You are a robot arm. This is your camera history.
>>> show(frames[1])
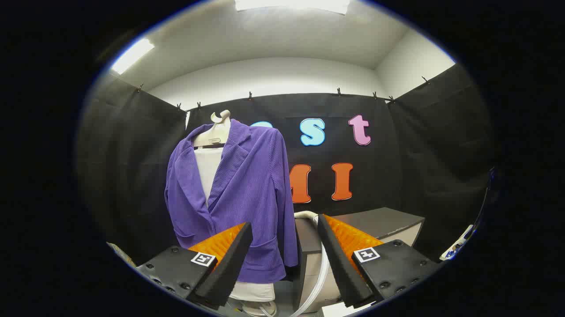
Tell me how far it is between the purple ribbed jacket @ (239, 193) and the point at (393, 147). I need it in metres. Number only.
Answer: 1.304
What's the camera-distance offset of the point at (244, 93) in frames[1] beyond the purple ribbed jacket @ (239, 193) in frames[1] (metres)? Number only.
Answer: 0.942
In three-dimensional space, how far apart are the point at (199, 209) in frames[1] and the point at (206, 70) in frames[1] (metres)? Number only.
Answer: 2.211
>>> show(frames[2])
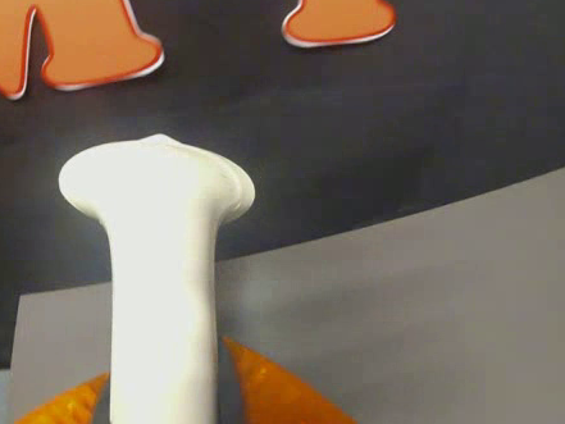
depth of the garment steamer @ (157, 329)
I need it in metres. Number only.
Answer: 0.119
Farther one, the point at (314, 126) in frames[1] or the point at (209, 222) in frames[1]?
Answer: point at (314, 126) in frames[1]
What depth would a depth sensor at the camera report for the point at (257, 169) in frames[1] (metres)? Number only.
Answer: 0.397
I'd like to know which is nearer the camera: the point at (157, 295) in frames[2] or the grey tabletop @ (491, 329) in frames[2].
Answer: point at (157, 295) in frames[2]
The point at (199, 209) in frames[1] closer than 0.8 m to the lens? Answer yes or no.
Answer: Yes
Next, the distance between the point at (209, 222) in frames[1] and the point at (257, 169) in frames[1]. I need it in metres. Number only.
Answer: 0.230
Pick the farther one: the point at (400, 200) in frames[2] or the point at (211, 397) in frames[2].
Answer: point at (400, 200) in frames[2]
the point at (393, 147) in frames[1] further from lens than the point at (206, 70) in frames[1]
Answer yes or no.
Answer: No
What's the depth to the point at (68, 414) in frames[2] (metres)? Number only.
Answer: 0.094
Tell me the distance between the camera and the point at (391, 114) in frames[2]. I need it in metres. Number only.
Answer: 0.636
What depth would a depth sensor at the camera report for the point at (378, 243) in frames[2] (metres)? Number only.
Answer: 0.288
